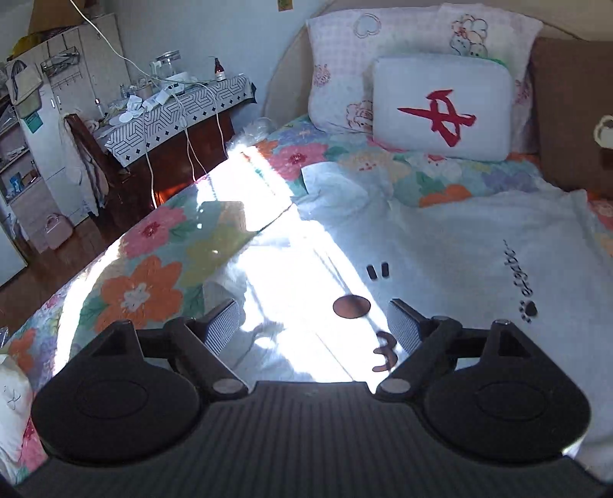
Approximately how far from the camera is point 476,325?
30.1 centimetres

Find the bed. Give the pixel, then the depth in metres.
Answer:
(153, 269), 0.476 metres

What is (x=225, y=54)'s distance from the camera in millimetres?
1181

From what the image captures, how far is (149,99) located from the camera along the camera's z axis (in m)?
0.97

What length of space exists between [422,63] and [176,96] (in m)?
1.03

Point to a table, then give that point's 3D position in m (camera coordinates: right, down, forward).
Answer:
(172,110), at (-0.569, -0.523, 1.011)

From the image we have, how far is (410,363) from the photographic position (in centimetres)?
7.0

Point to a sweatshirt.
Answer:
(440,244)

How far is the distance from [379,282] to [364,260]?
0.168 feet

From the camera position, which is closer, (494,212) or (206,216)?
(494,212)

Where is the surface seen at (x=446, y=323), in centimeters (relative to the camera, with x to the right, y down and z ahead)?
(4.9, 3.1, 9.0)

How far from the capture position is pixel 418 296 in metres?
0.36

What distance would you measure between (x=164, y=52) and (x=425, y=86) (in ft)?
5.84

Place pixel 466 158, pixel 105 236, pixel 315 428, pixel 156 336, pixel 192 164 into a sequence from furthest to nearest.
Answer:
pixel 105 236 → pixel 192 164 → pixel 466 158 → pixel 156 336 → pixel 315 428

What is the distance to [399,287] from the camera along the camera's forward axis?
0.38m

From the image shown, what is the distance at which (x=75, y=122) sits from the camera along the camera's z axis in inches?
41.97

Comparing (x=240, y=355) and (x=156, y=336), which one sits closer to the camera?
(x=156, y=336)

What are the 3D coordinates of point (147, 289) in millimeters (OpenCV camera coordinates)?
(-283, 92, 438)

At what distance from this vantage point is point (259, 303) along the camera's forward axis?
392 millimetres

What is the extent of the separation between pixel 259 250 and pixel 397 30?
0.64 meters
